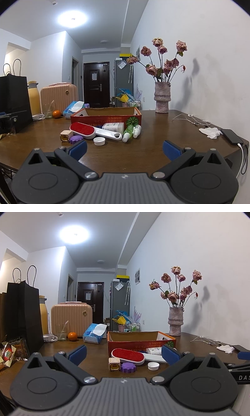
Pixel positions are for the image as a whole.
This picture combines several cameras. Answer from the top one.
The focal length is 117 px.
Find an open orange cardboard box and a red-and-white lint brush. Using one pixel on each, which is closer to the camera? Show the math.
Open orange cardboard box: pixel (106, 118), depth: about 50.6 cm
Red-and-white lint brush: pixel (93, 132), depth: about 42.2 cm
Compare the depths: 42.2 < 50.6
Closer to the camera: red-and-white lint brush
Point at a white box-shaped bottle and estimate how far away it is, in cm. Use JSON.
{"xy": [113, 126], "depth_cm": 45.1}
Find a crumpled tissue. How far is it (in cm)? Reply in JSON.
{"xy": [210, 132], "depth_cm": 41.7}
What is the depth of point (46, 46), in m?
2.369
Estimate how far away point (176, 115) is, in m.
0.774
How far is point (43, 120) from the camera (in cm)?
67.8
